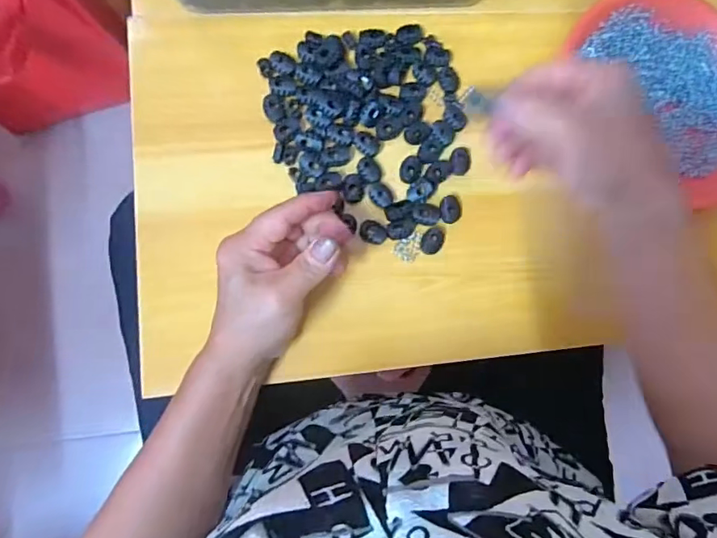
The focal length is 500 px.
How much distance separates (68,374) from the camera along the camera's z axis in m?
0.89

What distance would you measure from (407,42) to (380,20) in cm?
2.7

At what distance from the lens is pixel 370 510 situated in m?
0.24

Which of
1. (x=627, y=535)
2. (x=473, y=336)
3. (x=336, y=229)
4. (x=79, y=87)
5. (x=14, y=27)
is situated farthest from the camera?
(x=79, y=87)

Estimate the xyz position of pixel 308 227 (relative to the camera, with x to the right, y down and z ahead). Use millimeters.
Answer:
(-34, -30, 368)

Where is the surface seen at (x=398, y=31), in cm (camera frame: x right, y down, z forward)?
(3.5, -20.0, 41.6)

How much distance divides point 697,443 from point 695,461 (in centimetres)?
1.1

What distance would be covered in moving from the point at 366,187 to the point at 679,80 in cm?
29.1

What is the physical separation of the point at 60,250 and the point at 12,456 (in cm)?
33.8

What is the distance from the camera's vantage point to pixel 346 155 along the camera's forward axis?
0.41 meters

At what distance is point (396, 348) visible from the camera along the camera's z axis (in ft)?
1.31

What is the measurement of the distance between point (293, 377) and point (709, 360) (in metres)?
0.28

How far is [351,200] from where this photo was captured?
40.2cm

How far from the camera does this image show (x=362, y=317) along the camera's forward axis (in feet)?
1.31

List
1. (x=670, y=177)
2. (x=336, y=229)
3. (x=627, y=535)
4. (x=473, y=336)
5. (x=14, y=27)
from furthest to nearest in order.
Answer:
(x=14, y=27)
(x=473, y=336)
(x=336, y=229)
(x=670, y=177)
(x=627, y=535)

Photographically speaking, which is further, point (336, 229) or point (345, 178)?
point (345, 178)

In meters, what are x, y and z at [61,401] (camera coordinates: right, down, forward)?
(-0.471, 0.212, 0.879)

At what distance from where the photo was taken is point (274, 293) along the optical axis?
322 mm

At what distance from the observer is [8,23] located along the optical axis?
0.64m

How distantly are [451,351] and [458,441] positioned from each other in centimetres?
12.4

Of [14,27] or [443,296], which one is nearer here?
[443,296]

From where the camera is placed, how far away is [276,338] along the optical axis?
335 mm
